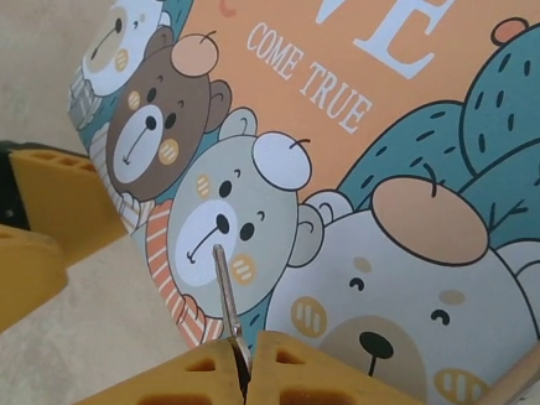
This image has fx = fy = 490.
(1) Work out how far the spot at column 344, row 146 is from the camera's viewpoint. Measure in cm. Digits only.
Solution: 9.9
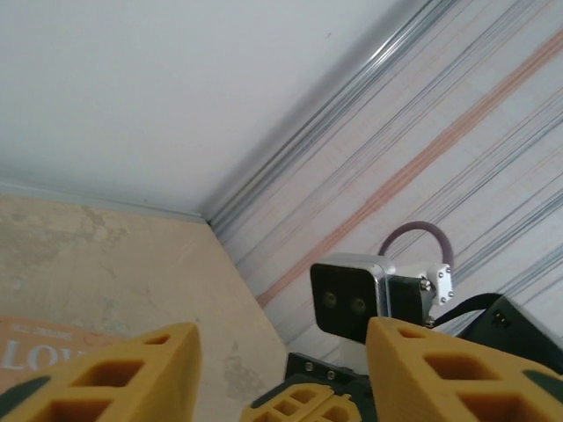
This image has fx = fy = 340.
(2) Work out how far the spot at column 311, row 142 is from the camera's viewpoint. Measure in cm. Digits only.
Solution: 86.7
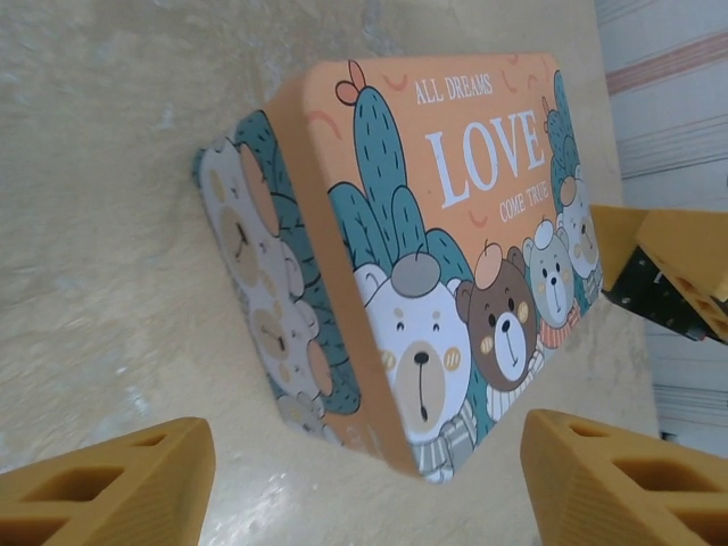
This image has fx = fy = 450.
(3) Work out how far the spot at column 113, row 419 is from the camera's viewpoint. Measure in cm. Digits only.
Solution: 14.0
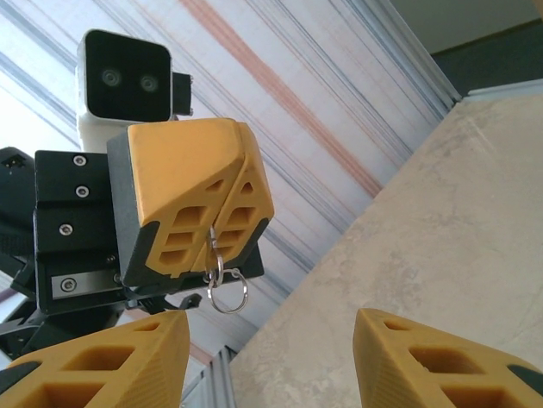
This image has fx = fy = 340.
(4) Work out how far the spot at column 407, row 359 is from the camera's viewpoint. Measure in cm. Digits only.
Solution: 6.7
